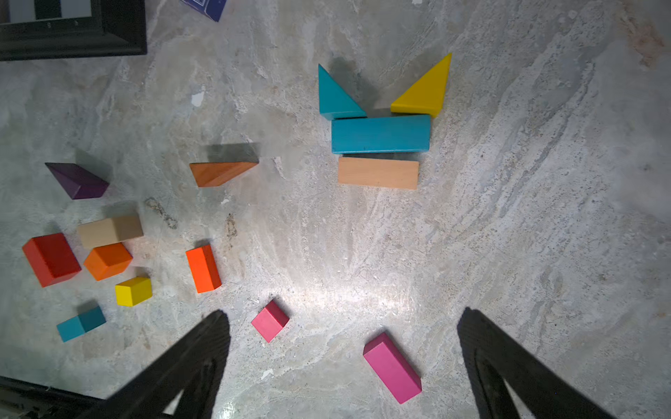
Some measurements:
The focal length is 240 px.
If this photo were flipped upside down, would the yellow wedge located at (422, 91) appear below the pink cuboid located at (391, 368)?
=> yes
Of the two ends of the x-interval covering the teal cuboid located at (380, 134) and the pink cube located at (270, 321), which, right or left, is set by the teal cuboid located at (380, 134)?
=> right
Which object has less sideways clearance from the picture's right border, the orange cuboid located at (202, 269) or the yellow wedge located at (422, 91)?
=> the yellow wedge
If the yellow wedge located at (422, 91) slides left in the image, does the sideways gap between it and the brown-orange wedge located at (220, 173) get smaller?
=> yes
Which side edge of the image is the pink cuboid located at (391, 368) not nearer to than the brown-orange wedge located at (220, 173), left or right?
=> left
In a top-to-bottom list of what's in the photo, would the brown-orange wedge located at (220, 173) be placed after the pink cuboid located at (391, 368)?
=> no
